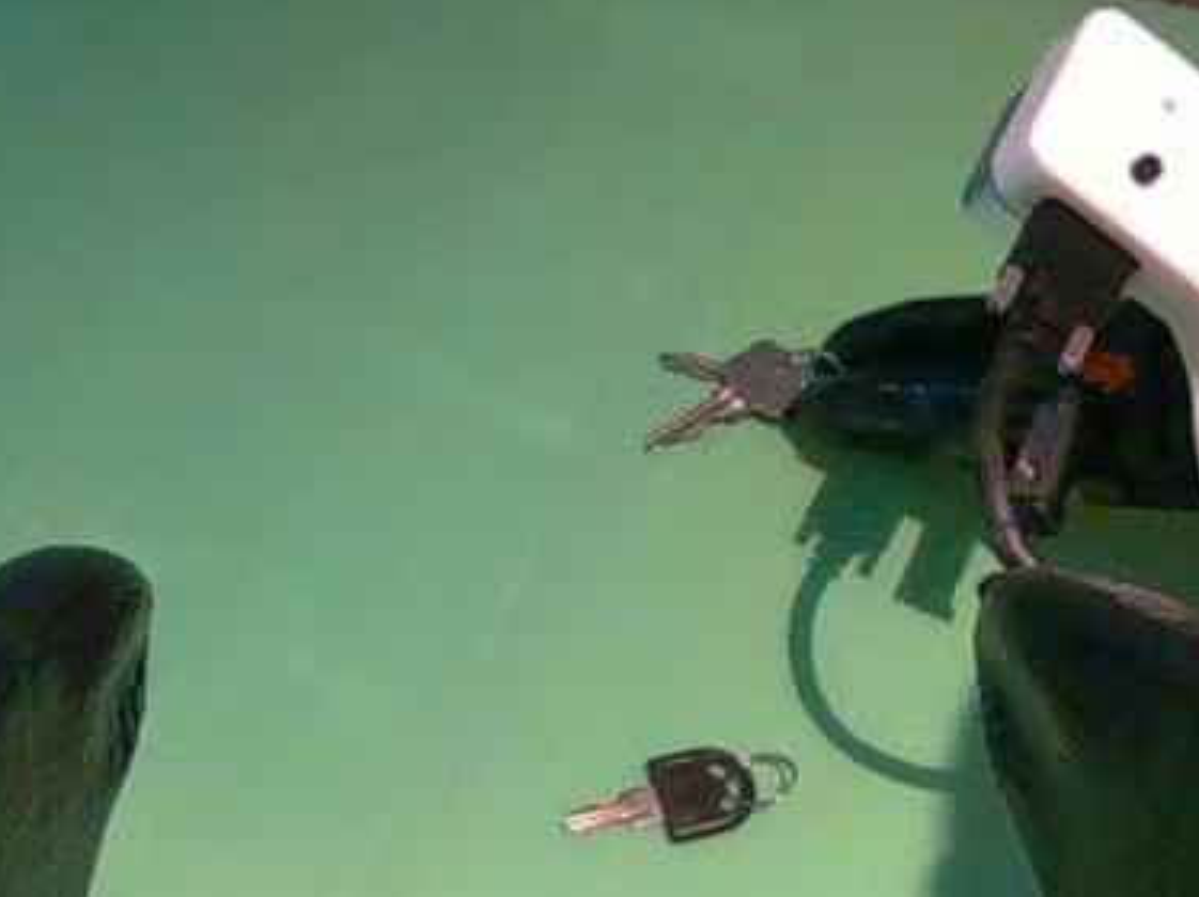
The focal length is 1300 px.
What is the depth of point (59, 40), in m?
0.499
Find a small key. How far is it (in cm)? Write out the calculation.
Position in the image: (694, 796)
Opposite edges: (565, 826), (755, 778)
Span in the image = √((755 − 565)² + (826 − 778)²) = 196 px
Physical span ≈ 4.5 cm
Depth = focal length × physical span ÷ span in the image = 1300 × 4.5 ÷ 196 = 29.8 cm
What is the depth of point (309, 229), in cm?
42.3
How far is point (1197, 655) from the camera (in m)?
0.079
